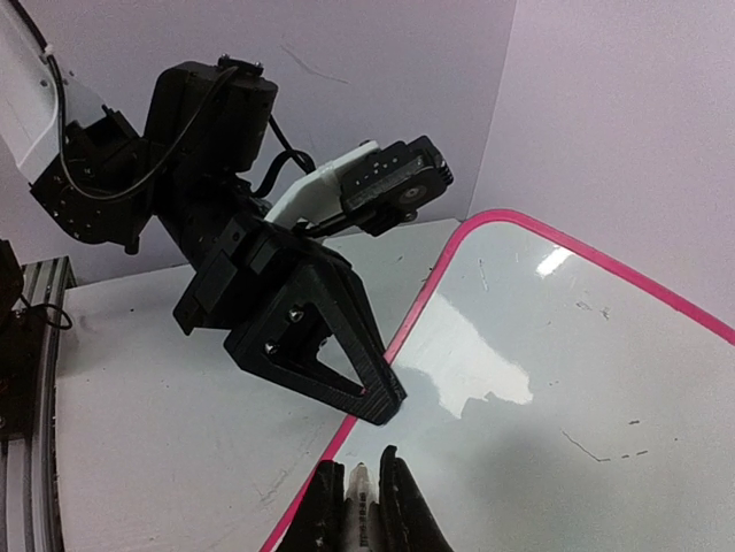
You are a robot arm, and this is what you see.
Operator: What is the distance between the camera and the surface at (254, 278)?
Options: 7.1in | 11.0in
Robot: 7.1in
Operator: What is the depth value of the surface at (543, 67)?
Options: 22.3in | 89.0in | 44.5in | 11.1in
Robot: 22.3in
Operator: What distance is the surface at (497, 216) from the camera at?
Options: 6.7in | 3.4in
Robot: 6.7in
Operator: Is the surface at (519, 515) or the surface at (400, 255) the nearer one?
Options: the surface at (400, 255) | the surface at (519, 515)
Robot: the surface at (519, 515)
